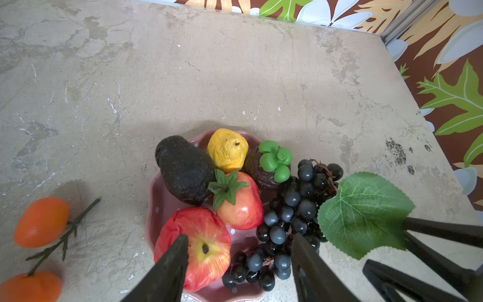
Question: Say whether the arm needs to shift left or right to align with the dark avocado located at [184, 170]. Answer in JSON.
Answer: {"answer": "left"}

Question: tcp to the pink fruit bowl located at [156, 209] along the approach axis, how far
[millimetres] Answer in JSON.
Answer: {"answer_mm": 87}

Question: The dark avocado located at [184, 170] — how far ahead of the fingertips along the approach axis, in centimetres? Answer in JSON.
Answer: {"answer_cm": 8.6}

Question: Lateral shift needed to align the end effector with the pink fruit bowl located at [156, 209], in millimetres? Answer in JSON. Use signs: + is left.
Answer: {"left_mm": 95}

